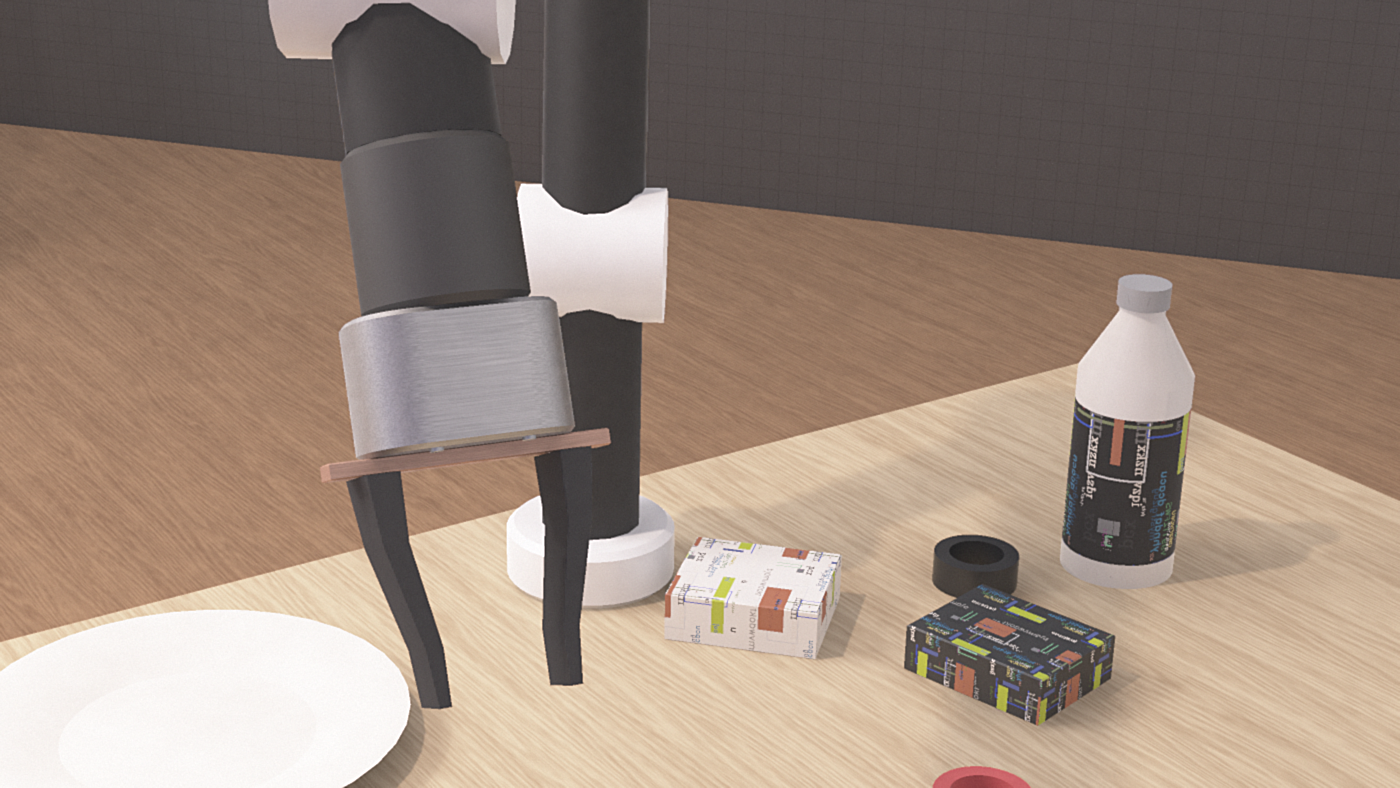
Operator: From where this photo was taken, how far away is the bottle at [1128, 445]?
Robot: approximately 4.1 feet
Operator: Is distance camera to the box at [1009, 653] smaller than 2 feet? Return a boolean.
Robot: false
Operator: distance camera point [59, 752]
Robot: approximately 3.5 feet
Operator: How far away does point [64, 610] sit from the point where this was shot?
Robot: approximately 8.5 feet
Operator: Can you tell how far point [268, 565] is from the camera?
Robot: approximately 8.9 feet
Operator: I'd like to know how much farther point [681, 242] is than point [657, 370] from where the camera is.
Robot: approximately 2.0 feet
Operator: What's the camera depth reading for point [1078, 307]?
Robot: approximately 12.1 feet
